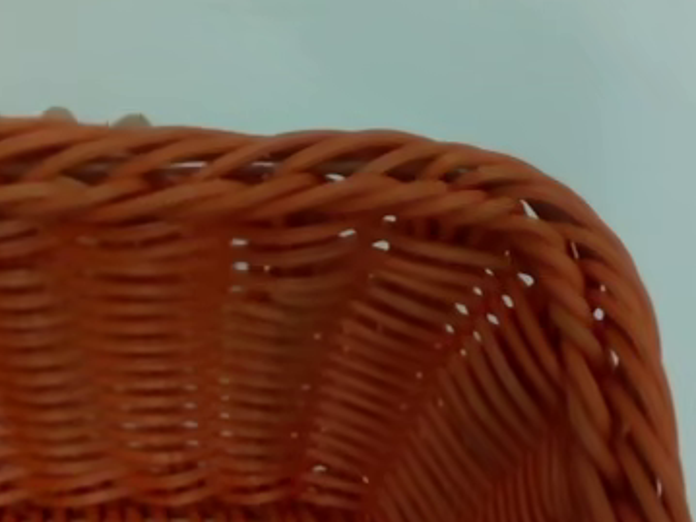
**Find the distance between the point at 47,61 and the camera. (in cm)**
35.2

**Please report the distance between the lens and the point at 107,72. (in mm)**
358

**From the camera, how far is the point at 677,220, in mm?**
410

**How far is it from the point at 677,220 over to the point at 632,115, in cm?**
4.5

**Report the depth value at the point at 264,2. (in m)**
0.395

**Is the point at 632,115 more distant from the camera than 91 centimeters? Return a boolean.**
False

